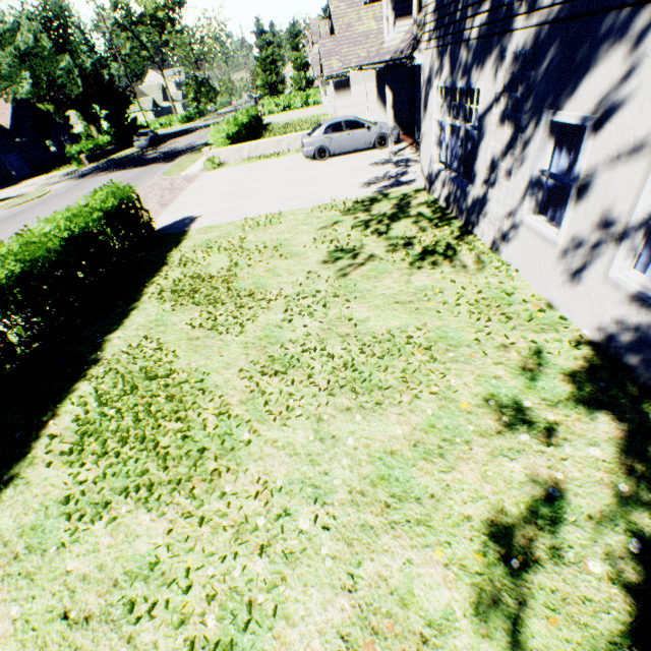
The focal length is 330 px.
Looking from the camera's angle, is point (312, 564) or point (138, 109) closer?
point (312, 564)

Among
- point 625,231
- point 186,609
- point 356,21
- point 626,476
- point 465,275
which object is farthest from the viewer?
point 356,21

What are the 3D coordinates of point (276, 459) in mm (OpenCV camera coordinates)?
(-590, 1600, 3893)

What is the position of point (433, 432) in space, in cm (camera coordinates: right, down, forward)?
(127, 126, 382)

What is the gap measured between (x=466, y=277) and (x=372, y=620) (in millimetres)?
5402

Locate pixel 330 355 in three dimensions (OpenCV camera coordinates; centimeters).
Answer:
(7, 48, 516)

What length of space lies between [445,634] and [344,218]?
9.17m

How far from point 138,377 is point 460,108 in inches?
336

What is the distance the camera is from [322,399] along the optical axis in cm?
449

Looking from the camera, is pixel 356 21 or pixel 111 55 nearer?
pixel 356 21

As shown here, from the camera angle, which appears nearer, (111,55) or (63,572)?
(63,572)

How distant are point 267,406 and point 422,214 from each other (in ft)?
23.2

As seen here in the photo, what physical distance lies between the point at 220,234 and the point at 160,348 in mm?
5549

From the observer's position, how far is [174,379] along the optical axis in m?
5.22

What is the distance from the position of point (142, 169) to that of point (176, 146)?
10908 mm

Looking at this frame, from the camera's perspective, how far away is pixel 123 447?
173 inches

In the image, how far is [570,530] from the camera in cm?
288

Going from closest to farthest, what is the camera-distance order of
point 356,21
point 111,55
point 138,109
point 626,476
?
point 626,476 → point 356,21 → point 111,55 → point 138,109

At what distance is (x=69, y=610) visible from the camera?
3.03 m

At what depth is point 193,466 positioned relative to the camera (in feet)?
12.9

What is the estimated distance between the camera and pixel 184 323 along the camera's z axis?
6.60 metres

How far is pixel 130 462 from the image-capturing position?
420 cm

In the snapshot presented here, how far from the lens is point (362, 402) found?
4.34 m
